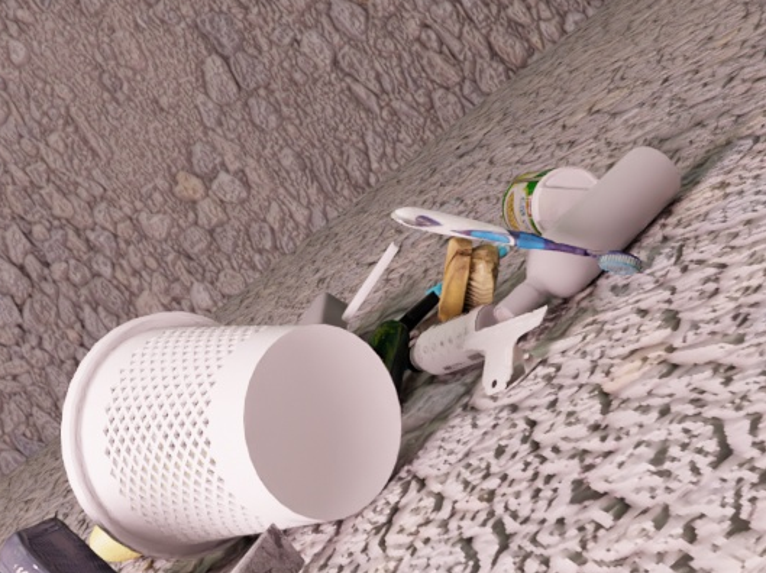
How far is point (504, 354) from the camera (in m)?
0.910
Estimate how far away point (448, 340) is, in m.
1.030
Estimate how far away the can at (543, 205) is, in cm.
119.4
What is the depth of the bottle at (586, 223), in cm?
102.4
